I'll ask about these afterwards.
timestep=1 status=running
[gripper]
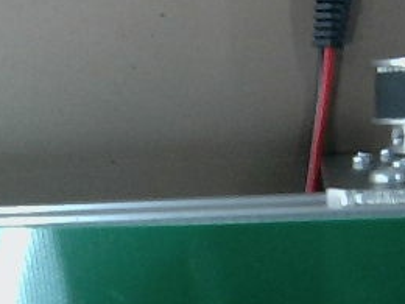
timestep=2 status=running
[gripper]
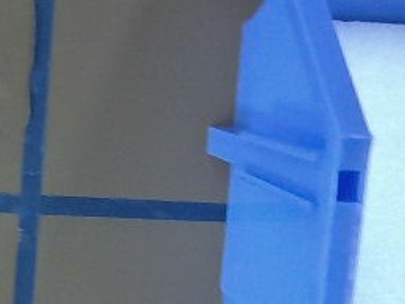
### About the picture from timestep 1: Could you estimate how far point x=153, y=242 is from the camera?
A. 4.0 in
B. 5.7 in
B

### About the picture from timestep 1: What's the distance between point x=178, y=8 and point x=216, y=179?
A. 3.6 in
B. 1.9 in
B

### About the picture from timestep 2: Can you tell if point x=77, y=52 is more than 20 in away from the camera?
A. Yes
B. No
B

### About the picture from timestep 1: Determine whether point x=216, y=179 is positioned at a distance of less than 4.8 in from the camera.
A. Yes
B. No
B

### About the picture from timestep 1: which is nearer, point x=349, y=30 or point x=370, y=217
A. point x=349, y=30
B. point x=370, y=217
B

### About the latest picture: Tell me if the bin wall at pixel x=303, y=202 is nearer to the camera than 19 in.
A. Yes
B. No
A

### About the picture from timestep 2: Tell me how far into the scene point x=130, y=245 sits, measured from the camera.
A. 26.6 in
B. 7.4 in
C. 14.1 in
C

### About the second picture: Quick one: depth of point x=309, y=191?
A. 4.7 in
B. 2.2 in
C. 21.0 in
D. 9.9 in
D

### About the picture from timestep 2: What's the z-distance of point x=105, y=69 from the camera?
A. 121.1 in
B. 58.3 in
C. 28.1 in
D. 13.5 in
D

